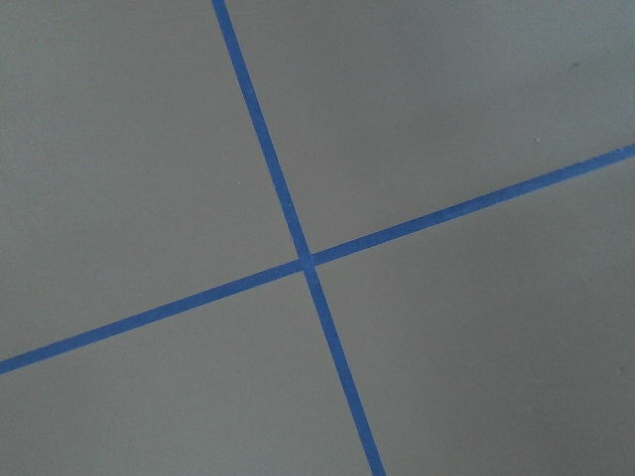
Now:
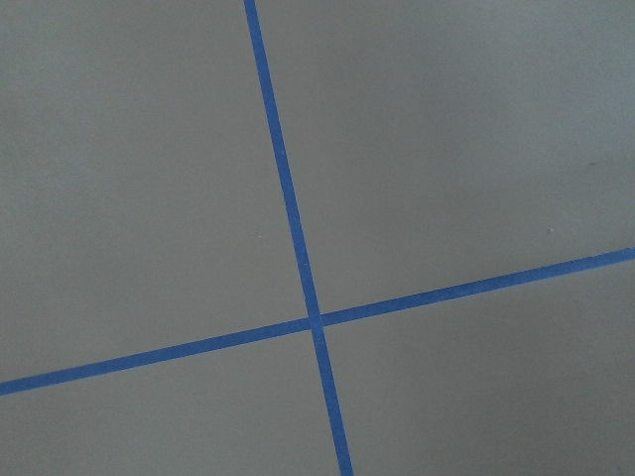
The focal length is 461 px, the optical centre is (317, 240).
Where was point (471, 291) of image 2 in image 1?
[461, 211]
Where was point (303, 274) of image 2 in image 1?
[288, 216]
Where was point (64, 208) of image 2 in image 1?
[34, 179]
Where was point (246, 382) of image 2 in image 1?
[245, 330]
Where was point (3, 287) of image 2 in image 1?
out of view
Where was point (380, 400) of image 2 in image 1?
[380, 331]
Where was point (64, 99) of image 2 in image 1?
[15, 64]
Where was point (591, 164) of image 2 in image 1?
[574, 64]
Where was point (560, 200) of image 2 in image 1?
[544, 107]
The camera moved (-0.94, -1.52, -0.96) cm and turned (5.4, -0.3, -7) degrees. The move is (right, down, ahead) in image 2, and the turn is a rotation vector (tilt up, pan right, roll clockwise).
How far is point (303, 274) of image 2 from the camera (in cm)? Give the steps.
Same point in image 1: (288, 216)
Lens distortion: small
Corrected for the turn = (288, 216) rotated by (-5.4, 0.3, 7) degrees = (291, 256)
Disparity in y = 256 - 274 = -18 px
Pixels from centre = 256 - 240 = 16 px
Depth = (focal length · move down - pixels from centre · move ahead) / disparity = (461 · (-1.52) - 16 · (-0.96)) / (-18) = (-700.72 - (-15.36)) / (-18) = -685.36 / (-18) = 38.1 cm
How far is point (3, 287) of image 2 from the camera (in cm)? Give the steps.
Same point in image 1: out of view, so can't triangulate
Estimated depth ≈ 39.0 cm
